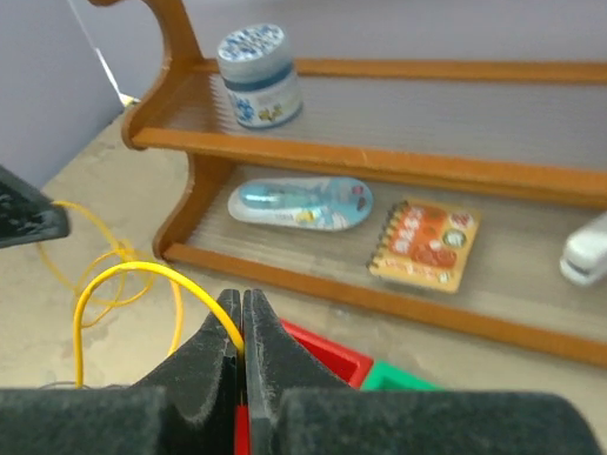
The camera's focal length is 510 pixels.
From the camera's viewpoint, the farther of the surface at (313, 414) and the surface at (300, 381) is the surface at (300, 381).
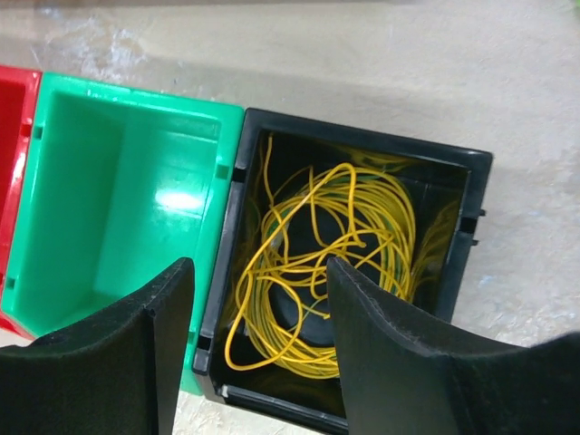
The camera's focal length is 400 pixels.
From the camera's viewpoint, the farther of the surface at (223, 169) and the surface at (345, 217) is the surface at (345, 217).
